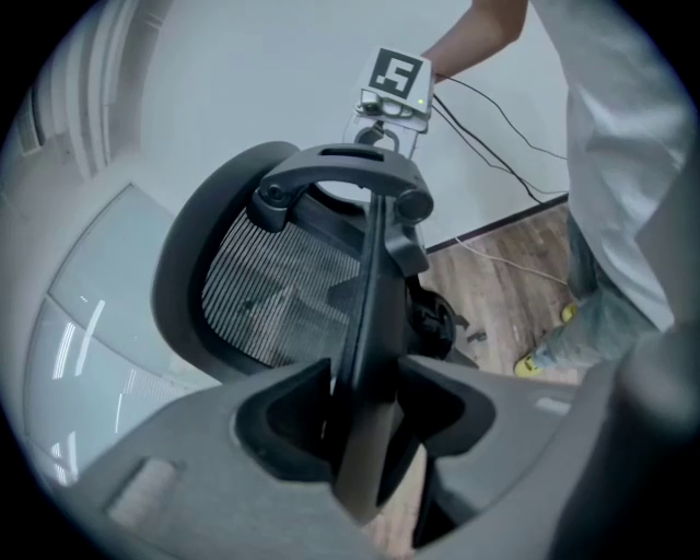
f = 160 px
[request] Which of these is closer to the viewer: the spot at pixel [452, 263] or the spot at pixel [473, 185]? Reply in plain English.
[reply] That's the spot at pixel [473, 185].
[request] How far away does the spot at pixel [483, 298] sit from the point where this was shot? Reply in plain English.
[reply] I'd say 87.5 centimeters.
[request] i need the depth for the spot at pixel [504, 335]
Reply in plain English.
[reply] The spot at pixel [504, 335] sits about 70.4 centimeters away.
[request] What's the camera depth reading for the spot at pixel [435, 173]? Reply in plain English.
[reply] 81.6 centimeters, roughly.
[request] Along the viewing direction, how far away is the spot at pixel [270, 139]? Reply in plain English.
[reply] Maybe 73.1 centimeters.
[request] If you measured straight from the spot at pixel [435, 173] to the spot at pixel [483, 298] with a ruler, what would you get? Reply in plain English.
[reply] I'd say 80.8 centimeters.
